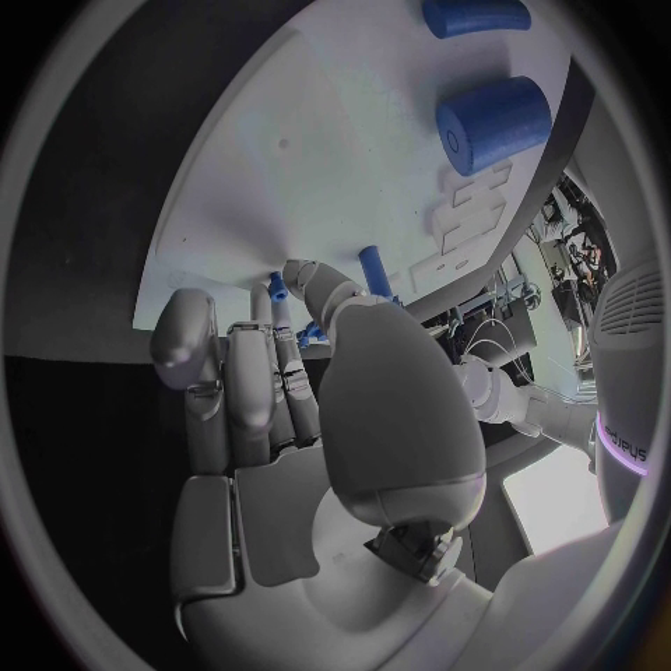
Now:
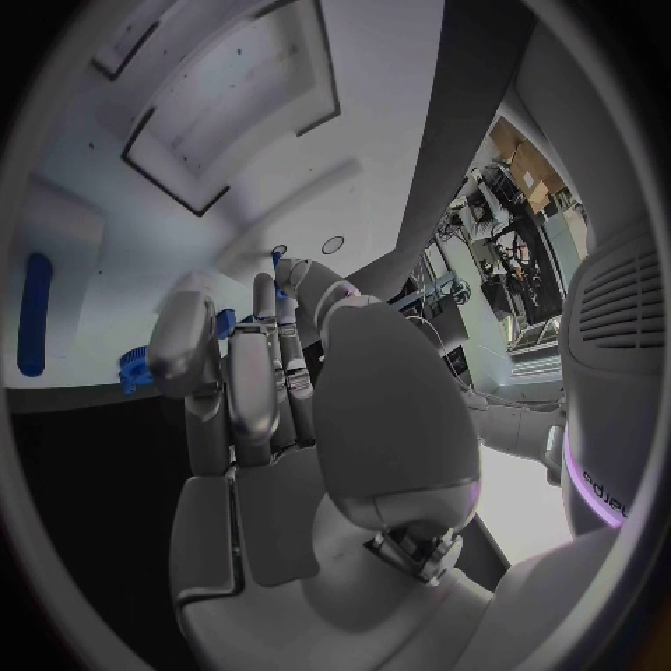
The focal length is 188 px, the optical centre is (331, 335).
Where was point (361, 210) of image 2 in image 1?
[478, 246]
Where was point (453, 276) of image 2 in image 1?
[524, 279]
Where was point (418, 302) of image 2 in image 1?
[489, 304]
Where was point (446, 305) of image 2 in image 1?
[516, 309]
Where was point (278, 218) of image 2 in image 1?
[450, 253]
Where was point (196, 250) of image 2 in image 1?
[410, 262]
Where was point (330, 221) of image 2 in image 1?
[465, 253]
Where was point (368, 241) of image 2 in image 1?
[474, 260]
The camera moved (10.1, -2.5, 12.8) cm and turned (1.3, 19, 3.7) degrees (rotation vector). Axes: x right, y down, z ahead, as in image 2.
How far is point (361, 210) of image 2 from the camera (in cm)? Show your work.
In image 1: (478, 246)
Lens distortion: too large to triangulate
Estimated depth ≈ 14.3 cm
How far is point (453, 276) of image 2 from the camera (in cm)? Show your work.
In image 1: (524, 279)
Lens distortion: too large to triangulate
Estimated depth ≈ 132.2 cm
